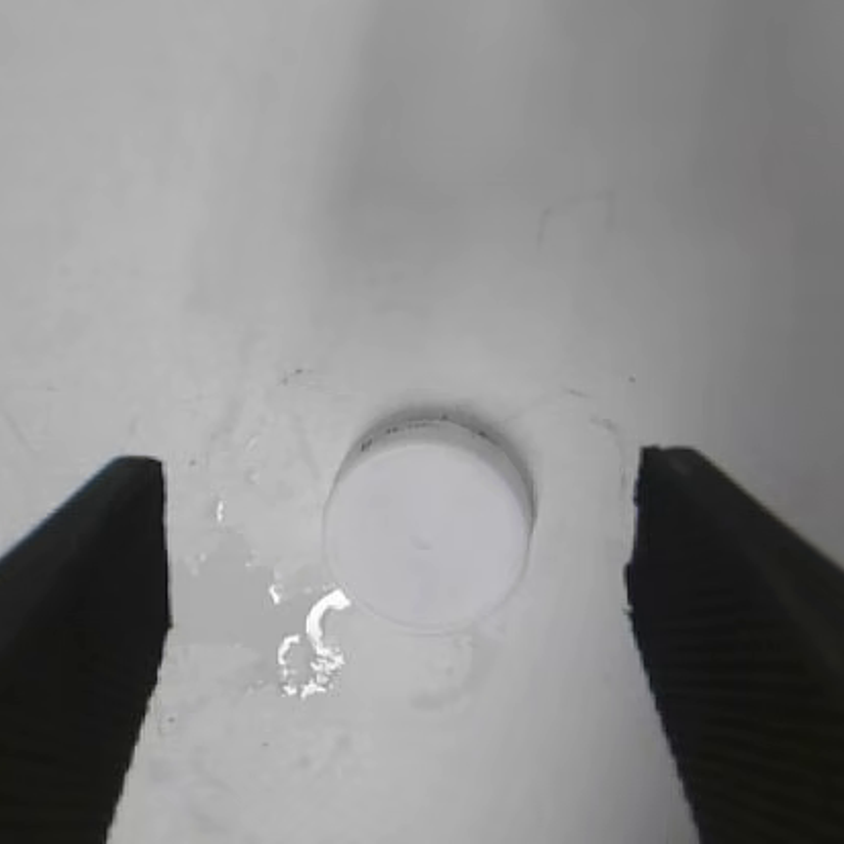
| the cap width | 1.4in |
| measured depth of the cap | 7.0in |
